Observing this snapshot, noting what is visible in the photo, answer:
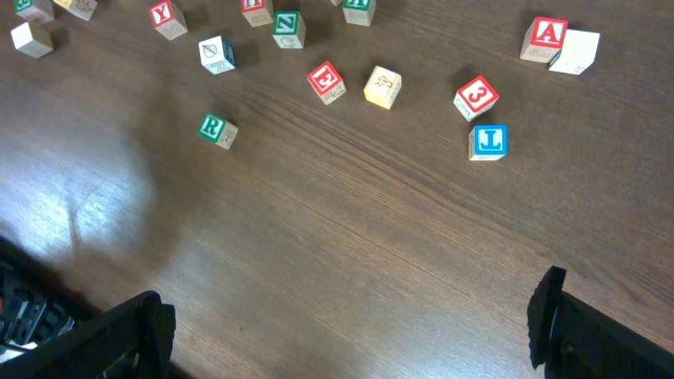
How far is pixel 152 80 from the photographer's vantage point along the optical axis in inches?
18.06

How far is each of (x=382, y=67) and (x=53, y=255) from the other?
1.627ft

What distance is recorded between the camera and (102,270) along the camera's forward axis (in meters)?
0.444

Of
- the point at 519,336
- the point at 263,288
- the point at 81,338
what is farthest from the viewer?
the point at 263,288

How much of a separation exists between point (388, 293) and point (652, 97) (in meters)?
0.339

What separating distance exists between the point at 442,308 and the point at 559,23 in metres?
0.316

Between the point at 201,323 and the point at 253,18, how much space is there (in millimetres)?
380

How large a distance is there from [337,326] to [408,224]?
0.138 meters

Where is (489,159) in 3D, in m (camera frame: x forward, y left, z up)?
(0.364, -0.166, 0.031)

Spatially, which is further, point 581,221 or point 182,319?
point 182,319

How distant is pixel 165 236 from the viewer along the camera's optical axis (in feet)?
1.415

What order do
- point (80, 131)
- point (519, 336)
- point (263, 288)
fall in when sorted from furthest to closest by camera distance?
point (80, 131)
point (263, 288)
point (519, 336)

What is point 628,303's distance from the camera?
33.0 cm

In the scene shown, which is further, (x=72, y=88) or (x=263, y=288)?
(x=72, y=88)

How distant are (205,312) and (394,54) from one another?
382 mm

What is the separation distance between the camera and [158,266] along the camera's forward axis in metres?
0.429

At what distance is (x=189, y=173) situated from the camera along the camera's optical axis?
0.434 m

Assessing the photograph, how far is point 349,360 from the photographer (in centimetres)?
37.4

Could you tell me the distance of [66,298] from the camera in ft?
1.467

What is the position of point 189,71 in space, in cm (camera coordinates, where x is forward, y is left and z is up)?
(45.0, 19.1, 15.5)

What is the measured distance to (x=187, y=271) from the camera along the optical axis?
421mm

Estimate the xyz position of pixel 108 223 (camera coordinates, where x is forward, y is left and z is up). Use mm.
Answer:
(449, 297, -47)

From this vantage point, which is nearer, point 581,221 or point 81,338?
point 81,338
